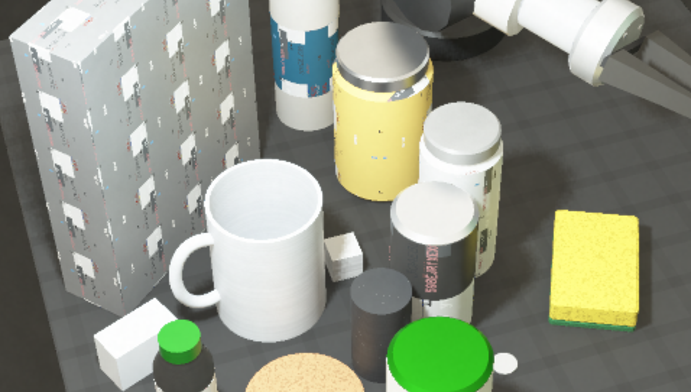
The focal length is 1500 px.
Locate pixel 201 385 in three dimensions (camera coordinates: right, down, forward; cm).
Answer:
(-10.2, 13.5, 106.8)

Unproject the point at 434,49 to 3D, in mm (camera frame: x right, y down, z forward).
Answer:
(83, -137, 1406)

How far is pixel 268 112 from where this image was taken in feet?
4.50

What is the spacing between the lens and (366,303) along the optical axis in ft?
3.62

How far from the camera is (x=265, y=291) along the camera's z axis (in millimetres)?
1140

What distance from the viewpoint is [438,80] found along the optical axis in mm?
1400

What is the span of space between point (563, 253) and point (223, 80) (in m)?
0.31

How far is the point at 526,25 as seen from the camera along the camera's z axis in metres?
1.22

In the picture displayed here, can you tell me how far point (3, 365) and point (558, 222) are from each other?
1.32 m

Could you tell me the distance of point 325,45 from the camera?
4.236 ft

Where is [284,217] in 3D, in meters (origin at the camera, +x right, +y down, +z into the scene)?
(-0.049, 0.017, 1.203)

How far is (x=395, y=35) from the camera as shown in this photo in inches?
48.39

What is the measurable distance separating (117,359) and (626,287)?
0.40 meters

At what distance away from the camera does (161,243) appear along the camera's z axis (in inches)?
47.57

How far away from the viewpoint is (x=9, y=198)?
2.58 meters

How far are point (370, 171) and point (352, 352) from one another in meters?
0.18
